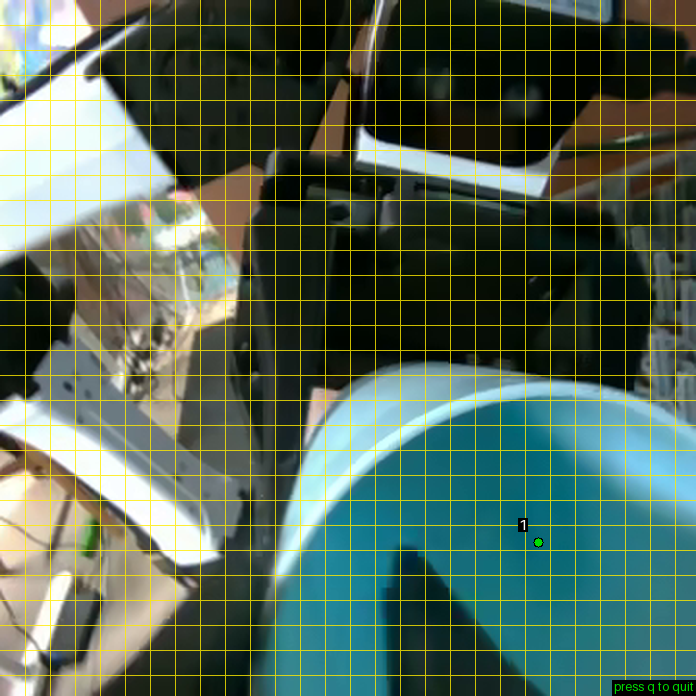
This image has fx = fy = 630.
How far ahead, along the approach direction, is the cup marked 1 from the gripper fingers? Around 3.3 cm forward.
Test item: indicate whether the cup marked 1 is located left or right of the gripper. The answer is right.
